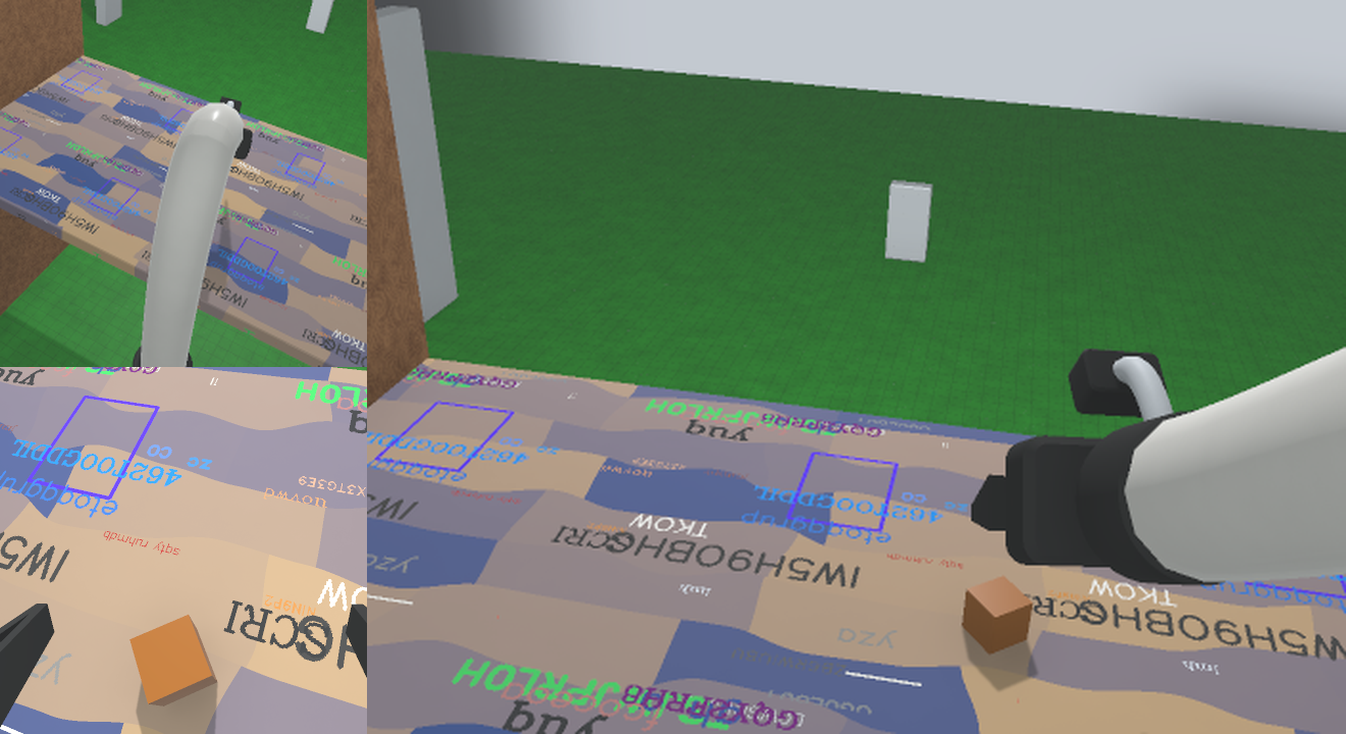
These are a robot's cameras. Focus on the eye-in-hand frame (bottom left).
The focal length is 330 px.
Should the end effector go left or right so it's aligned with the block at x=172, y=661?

Left

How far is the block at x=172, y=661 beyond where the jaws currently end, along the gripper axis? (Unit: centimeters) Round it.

About 3 centimetres

